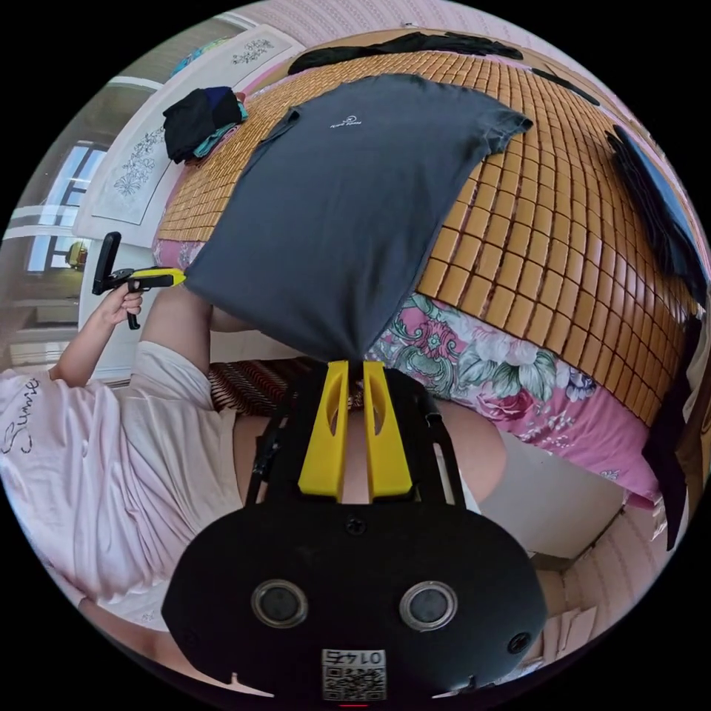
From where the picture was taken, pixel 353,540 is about 40 millimetres away.
